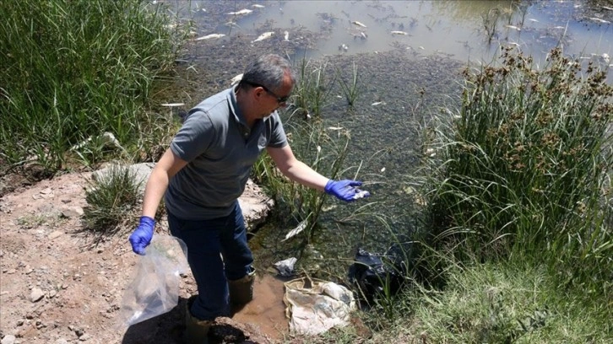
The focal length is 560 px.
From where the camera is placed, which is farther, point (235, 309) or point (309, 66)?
point (309, 66)

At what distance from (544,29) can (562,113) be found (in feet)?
15.5

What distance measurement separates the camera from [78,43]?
5117 mm

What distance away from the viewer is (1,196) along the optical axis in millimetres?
4250

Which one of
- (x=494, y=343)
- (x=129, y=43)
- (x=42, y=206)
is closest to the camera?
(x=494, y=343)

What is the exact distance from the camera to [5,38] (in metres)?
4.88

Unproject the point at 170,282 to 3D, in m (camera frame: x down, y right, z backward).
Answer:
(0.57, -0.70, -2.91)

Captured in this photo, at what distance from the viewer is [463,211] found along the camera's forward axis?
3645 mm

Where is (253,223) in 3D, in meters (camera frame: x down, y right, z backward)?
(0.40, -0.41, -4.36)

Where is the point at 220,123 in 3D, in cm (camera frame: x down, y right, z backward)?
(-22, -38, -251)

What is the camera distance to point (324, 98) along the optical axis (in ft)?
19.5

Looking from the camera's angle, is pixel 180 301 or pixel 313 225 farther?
pixel 313 225

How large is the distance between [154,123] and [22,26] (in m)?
1.47

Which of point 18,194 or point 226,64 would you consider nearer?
point 18,194

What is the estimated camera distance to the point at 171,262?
2883 millimetres

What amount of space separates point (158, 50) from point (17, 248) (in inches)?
124

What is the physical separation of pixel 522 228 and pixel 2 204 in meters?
3.57

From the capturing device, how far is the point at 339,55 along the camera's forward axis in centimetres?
712

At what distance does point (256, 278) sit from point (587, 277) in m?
2.11

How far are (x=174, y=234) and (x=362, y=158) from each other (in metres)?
2.54

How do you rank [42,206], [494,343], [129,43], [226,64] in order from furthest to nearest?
[226,64] > [129,43] > [42,206] > [494,343]

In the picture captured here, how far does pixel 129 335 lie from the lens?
324 centimetres

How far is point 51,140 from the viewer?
4.47 metres
